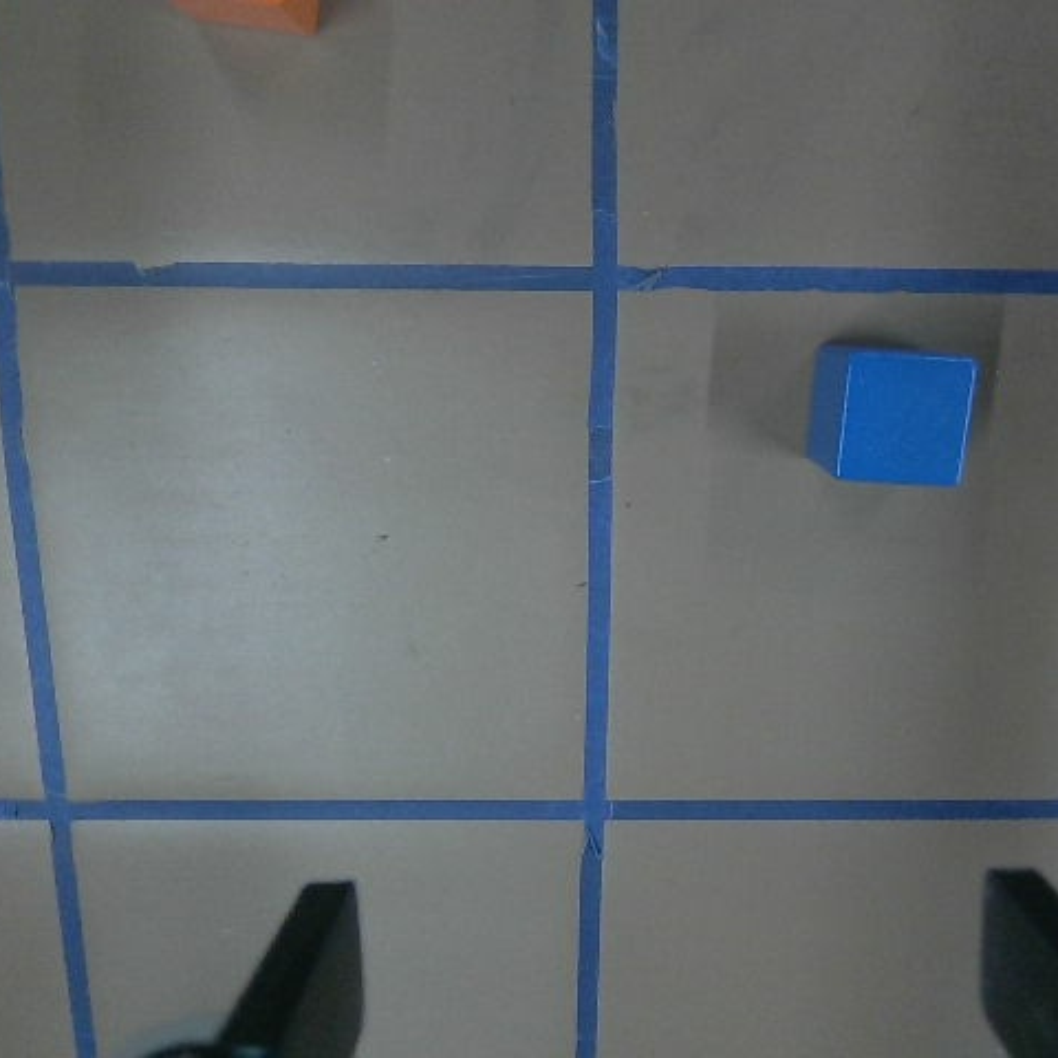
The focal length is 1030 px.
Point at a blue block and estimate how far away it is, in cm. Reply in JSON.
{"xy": [895, 411], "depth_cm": 38.8}
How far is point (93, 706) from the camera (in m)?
0.459
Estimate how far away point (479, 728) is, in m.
0.466
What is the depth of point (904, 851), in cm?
48.5
